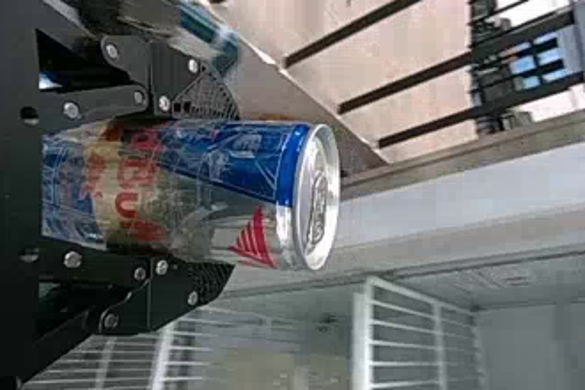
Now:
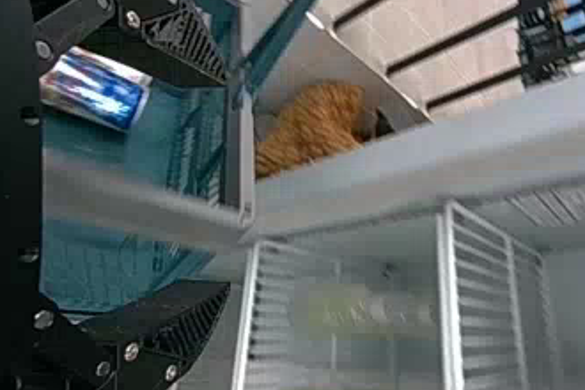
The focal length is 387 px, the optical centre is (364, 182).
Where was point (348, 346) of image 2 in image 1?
out of view
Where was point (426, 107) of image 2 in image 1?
[378, 145]
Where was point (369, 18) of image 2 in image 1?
[323, 56]
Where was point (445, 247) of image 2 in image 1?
[363, 328]
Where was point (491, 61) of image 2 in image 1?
[444, 99]
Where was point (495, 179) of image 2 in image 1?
[414, 260]
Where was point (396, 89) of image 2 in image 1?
[348, 127]
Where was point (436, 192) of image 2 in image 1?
[360, 267]
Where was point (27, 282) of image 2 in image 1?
on the gripper
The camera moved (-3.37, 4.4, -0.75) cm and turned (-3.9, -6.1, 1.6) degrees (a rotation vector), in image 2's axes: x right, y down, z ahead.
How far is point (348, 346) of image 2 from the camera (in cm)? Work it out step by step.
Same point in image 1: out of view, so can't triangulate
Depth ≈ 62.5 cm
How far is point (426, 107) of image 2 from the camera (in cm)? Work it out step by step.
Same point in image 1: (378, 145)
Lens distortion: small
Corrected for the turn = (378, 145) rotated by (3.9, 6.1, -1.6) degrees = (418, 117)
Disparity in y = 117 - 107 = 10 px
Pixels from centre = 117 - 182 = -65 px
Depth = (focal length × move down - pixels from centre × move ahead) / disparity = (387 × 4.4 - (-65) × (-0.75)) / 10 = (1702.8 - 48.75) / 10 = 1654.05 / 10 = 165.4 cm
